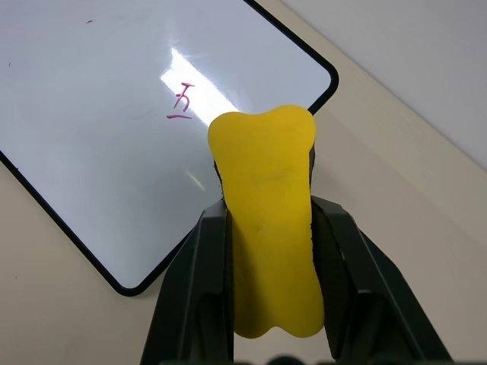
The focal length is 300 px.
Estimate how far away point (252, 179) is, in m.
0.086
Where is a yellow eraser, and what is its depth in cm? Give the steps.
Position in the image: (261, 150)
Edges: (260, 114), (271, 327)
Size in the image = √((271 − 260)² + (327 − 114)²) = 213 px
Physical size ≈ 6.5 cm
Depth = focal length × physical size / size in the image = 300 × 6.5 / 213 = 9.2 cm
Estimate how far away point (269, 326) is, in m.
0.086
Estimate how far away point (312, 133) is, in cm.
9.5
